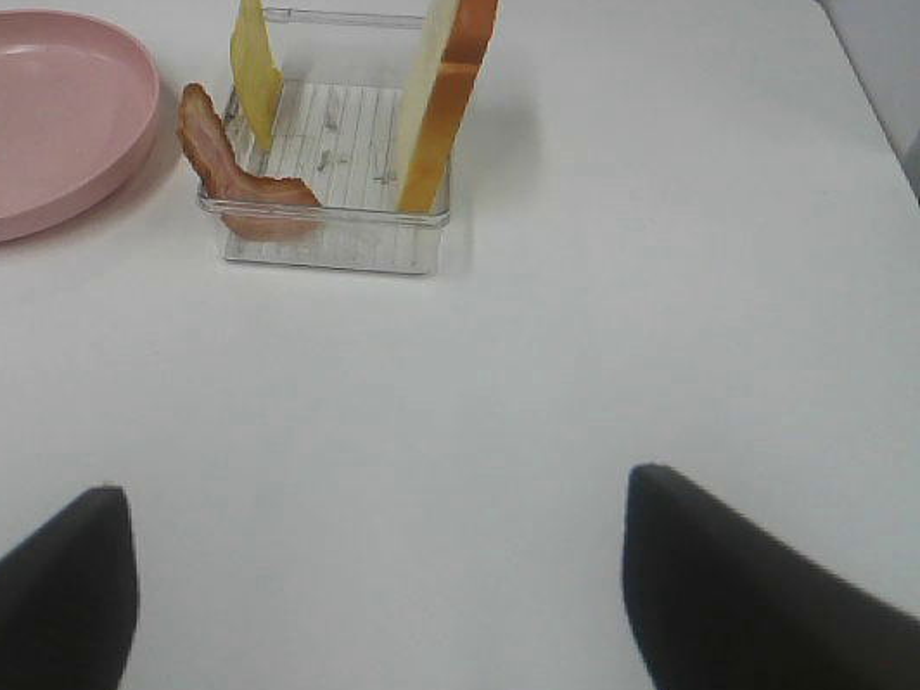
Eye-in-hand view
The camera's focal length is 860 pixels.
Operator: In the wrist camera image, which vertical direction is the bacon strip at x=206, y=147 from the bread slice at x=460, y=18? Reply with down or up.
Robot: down
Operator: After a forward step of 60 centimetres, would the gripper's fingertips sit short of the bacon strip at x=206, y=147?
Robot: no
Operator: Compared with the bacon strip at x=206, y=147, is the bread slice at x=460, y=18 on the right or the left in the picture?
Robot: right
